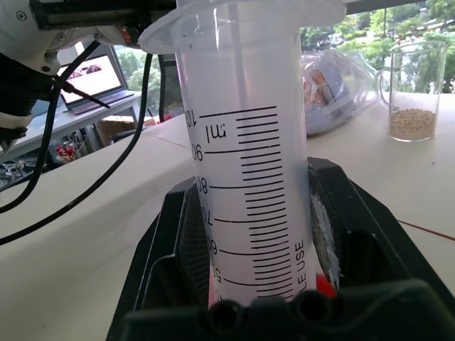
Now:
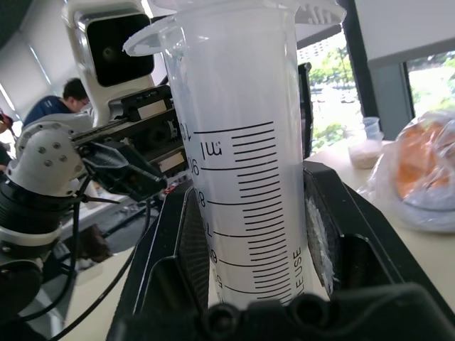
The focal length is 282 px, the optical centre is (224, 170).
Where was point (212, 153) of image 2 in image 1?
moved
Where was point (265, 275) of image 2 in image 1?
moved
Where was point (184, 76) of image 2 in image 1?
moved
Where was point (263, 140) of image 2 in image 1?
moved
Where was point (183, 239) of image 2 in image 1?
on the gripper
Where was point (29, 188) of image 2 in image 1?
out of view
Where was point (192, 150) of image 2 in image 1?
moved
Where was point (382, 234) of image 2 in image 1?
on the gripper
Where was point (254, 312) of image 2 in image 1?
on the gripper
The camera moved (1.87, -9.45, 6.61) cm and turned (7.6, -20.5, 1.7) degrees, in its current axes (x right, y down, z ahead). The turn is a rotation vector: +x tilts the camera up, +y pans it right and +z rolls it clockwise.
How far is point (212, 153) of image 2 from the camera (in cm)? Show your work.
In image 1: it moved, so can't triangulate
Depth by eye ~ 7.6 cm
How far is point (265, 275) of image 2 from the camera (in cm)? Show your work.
In image 1: it moved, so can't triangulate
Depth by eye ~ 8.6 cm
